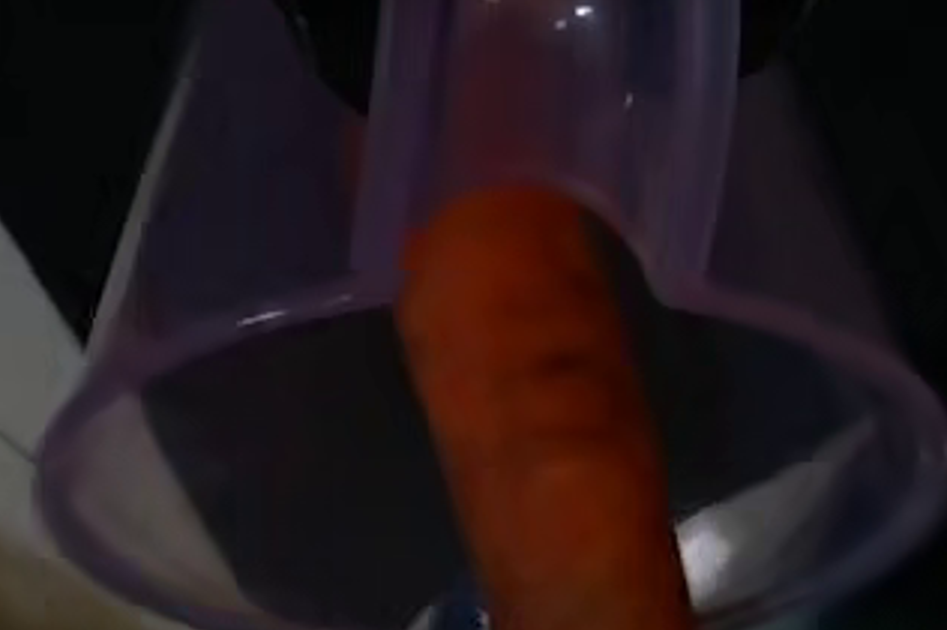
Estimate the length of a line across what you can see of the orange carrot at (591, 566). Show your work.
True size ≈ 1.4 cm
Opposite edges: (483, 592), (679, 546)
Size in the image = √((679 − 483)² + (592 − 546)²) = 201 px
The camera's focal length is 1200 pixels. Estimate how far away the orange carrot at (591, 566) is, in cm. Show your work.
Distance = focal length × true size / size in the image = 1200 × 1.4 / 201 = 8.4 cm
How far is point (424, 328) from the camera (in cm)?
7.9
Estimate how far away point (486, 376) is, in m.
0.077
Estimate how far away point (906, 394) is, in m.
0.109
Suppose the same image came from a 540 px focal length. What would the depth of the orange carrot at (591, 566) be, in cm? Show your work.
Distance = focal length × true size / size in the image = 540 × 1.4 / 201 = 3.8 cm
